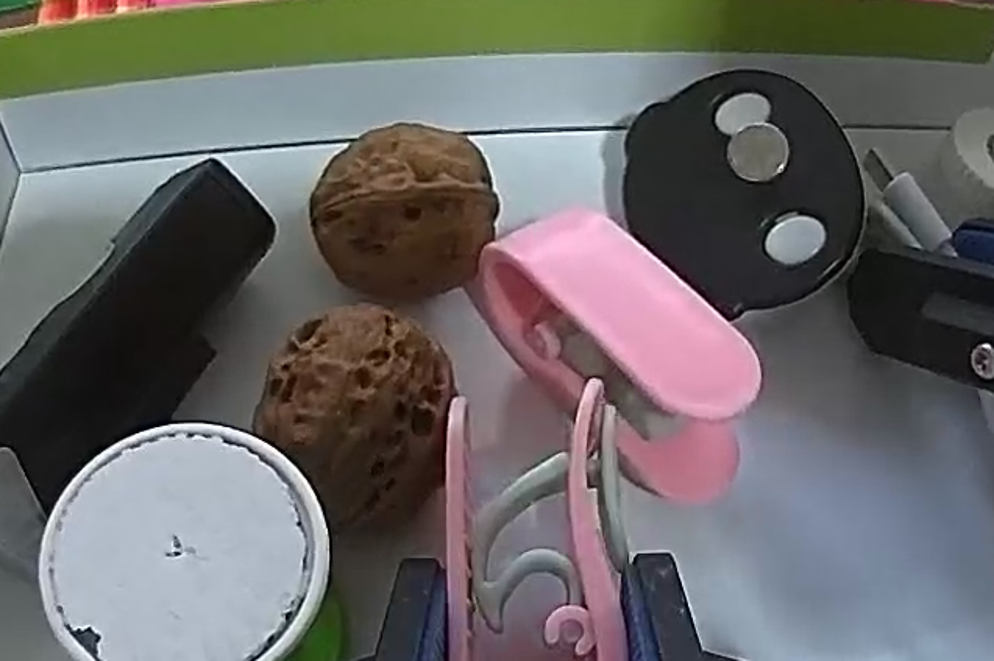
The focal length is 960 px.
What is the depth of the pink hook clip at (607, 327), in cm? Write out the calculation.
Physical span ≈ 4.7 cm
Edges: (511, 234), (738, 454)
Span in the image = √((738 − 511)² + (454 − 234)²) = 316 px
Depth = focal length × physical span ÷ span in the image = 960 × 4.7 ÷ 316 = 14.3 cm
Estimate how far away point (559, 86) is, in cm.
17.5
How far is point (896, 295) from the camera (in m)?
0.15
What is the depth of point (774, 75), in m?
0.16
